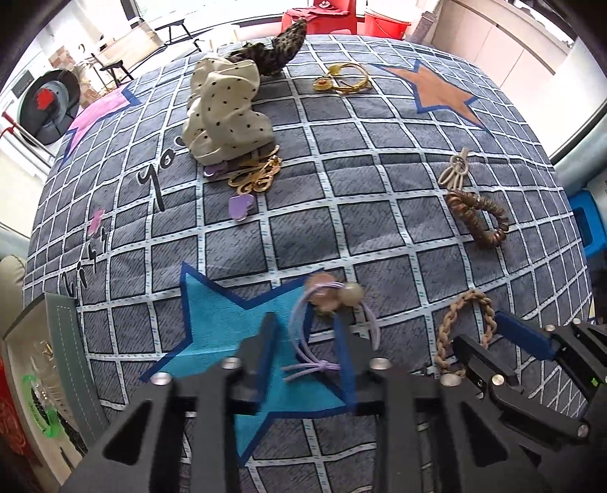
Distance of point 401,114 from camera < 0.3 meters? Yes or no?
yes

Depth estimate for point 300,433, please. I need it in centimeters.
11.1

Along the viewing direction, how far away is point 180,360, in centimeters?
12.1

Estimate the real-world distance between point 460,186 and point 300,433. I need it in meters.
0.212

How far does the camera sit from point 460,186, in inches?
6.1

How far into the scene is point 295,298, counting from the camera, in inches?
5.2

